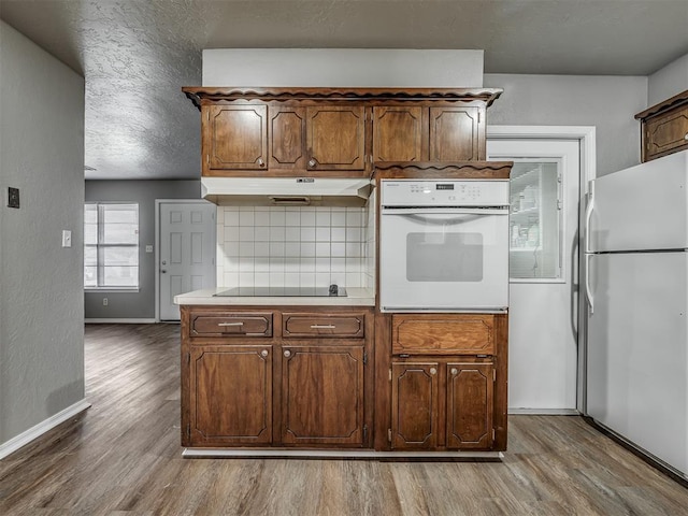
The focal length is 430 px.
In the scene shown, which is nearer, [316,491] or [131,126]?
[316,491]

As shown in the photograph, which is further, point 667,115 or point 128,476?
point 667,115

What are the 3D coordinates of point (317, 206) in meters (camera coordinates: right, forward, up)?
(-0.19, 3.05, 0.36)

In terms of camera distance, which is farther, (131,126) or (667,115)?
(131,126)

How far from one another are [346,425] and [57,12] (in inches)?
109

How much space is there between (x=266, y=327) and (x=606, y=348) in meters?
2.12

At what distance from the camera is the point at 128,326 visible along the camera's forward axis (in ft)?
22.2

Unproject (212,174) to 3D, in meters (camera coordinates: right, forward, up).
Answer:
(-0.81, 2.65, 0.51)

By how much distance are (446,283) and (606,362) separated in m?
1.28

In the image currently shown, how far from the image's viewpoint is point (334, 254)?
3064 millimetres

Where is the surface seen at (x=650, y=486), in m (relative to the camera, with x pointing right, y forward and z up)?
(1.48, 2.07, -1.10)

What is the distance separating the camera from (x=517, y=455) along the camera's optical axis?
2400mm

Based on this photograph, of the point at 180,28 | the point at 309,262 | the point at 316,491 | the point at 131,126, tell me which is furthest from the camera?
the point at 131,126

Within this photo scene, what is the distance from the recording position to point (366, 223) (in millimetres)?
3004

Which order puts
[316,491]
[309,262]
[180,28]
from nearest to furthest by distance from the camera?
[316,491] → [180,28] → [309,262]

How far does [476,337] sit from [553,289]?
117cm

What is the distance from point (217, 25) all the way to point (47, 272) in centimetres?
192

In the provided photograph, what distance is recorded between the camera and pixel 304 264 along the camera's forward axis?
10.0 ft

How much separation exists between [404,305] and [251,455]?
3.85ft

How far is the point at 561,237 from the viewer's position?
3.12 m

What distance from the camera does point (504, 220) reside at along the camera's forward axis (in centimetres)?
229

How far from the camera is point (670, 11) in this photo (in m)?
2.34

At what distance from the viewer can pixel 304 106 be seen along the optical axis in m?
2.64
